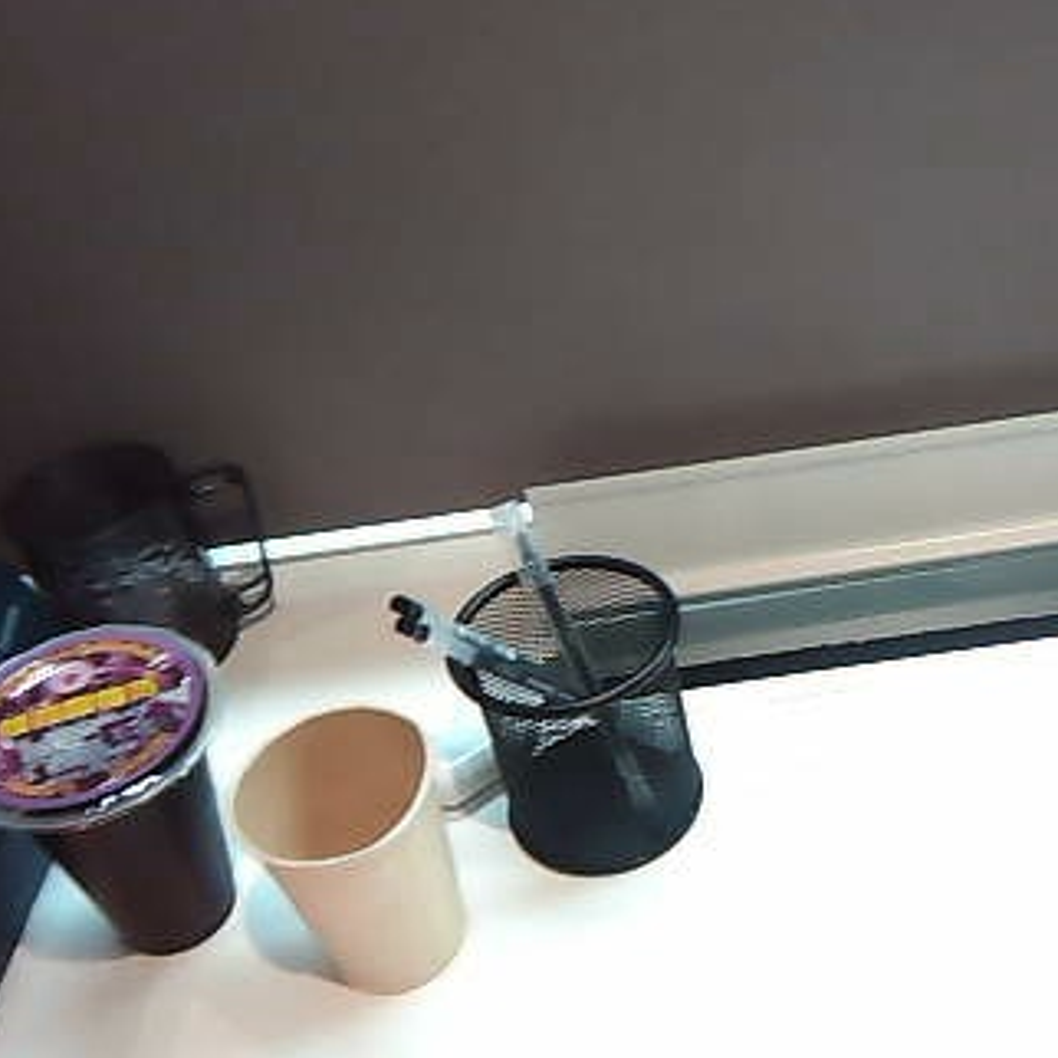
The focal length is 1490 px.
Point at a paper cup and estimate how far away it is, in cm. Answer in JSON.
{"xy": [333, 803], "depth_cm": 57.0}
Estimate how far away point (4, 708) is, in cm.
54.1
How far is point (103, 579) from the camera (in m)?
0.668
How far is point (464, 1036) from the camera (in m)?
0.555
